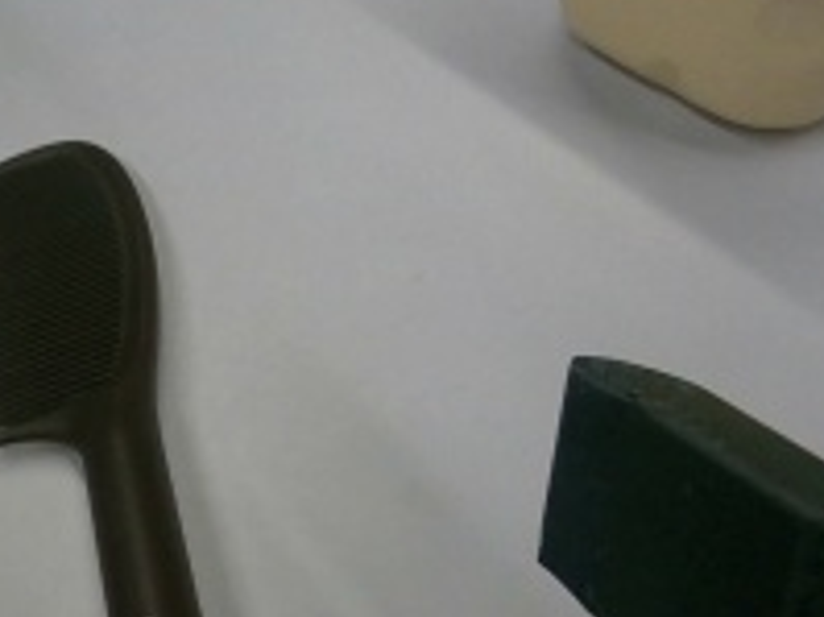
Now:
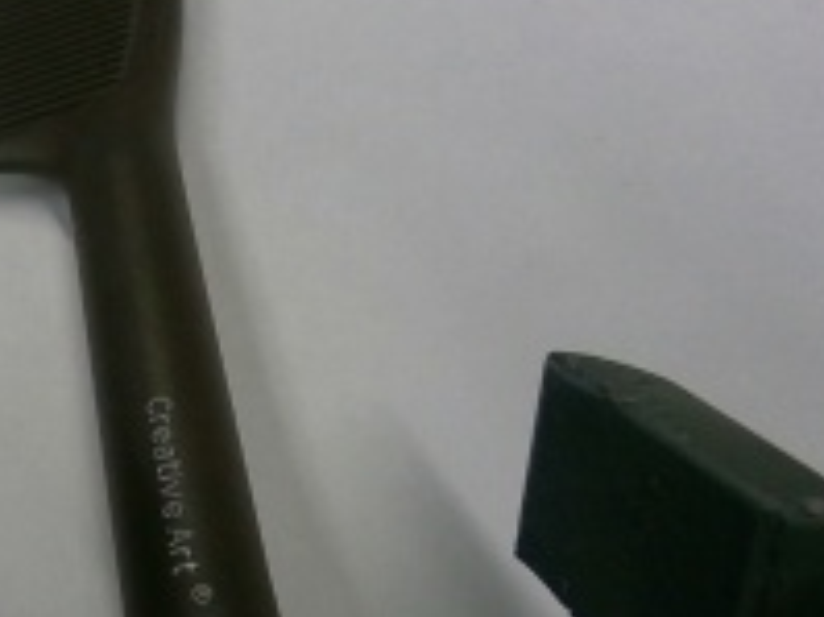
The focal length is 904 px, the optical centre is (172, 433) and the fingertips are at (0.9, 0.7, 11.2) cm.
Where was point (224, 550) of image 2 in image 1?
out of view
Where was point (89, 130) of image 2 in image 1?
[94, 409]
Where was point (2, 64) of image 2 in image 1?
[31, 356]
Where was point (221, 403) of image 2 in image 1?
out of view
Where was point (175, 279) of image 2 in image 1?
[158, 527]
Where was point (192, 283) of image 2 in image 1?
[171, 527]
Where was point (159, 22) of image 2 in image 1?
[142, 318]
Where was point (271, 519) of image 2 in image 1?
out of view
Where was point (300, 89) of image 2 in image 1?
[249, 358]
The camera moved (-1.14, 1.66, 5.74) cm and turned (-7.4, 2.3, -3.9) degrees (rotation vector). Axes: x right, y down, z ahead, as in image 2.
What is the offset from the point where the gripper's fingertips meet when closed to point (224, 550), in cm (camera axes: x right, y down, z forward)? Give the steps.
In image 1: out of view, so can't triangulate
Estimated depth ≈ 10.5 cm
Right of the camera = (x − centre x) × depth / focal length = (224 − 172) × 10.5 / 904 = 0.6 cm
Down from the camera = (y − centre y) × depth / focal length = (550 − 433) × 10.5 / 904 = 1.4 cm
Offset = (right, down, depth) − fingertips = (0.6, 1.4, 10.5) − (0.9, 0.7, 11.2) = (-0.3, 0.7, -0.7) cm
Between the fingers? yes
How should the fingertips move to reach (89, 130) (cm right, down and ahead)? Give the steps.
In image 1: (94, 409)
Lens distortion: small
Corrected for the turn = (94, 409) rotated by (7.4, -2.3, 3.9) degrees = (62, 284)
Parallax in y = 284 − 130 = 154 px
Pixels from centre = 284 − 433 = -149 px
Depth = (focal length × move down − pixels from centre × move ahead) / parallax = (904 × 1.66 − (-149) × 5.74) / 154 = (1500.64 − (-855.26)) / 154 = 2355.9 / 154 = 15.3 cm
Right of the camera = (x − centre x) × depth / focal length = (89 − 172) × 15.3 / 904 = -1.4 cm
Down from the camera = (y − centre y) × depth / focal length = (130 − 433) × 15.3 / 904 = -5.1 cm
Offset = (right, down, depth) − fingertips = (-1.4, -5.1, 15.3) − (0.9, 0.7, 11.2) = (-2.3, -5.8, 4.1) cm
Between the fingers? no
